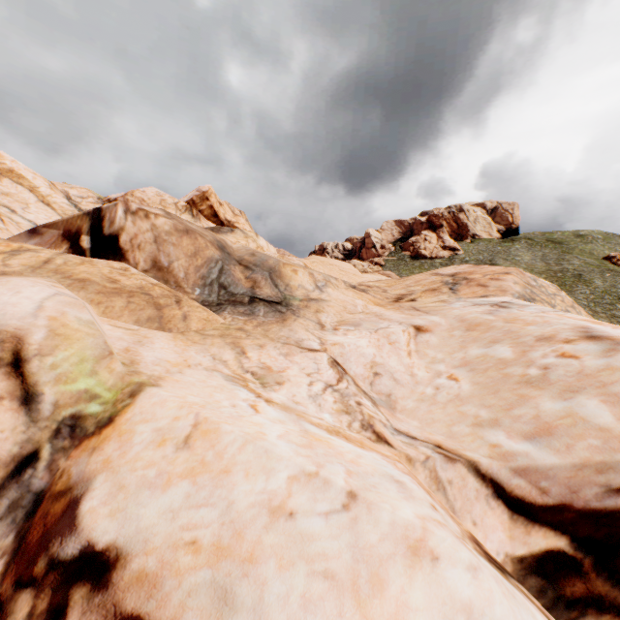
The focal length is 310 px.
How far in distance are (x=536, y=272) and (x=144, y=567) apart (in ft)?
247

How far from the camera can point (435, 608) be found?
251 centimetres

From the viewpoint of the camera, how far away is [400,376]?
837cm

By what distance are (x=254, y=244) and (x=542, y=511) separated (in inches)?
627

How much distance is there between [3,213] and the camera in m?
14.8

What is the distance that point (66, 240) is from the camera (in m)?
10.1

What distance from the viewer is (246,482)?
3490 millimetres

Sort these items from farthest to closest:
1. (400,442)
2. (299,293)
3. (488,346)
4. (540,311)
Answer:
(299,293) → (540,311) → (488,346) → (400,442)

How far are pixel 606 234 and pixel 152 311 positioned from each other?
107240 mm

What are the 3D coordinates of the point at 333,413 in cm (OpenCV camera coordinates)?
(46, 202, 606)

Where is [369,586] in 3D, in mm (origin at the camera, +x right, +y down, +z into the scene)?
(489, 2271, 2545)

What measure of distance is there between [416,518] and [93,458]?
4.00 metres

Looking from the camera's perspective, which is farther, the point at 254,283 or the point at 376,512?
the point at 254,283

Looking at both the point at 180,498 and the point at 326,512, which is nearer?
the point at 326,512

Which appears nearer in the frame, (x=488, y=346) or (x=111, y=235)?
(x=488, y=346)

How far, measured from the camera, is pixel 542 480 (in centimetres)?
520

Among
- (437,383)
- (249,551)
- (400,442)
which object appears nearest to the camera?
(249,551)

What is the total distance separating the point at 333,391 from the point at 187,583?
14.2 feet

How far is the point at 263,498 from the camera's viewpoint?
333 centimetres

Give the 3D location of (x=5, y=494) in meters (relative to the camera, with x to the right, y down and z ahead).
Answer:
(-3.64, 2.21, 3.71)

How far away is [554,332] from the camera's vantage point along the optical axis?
8.09 metres

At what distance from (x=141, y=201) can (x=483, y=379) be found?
2373 centimetres

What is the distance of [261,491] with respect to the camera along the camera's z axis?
3.39 metres
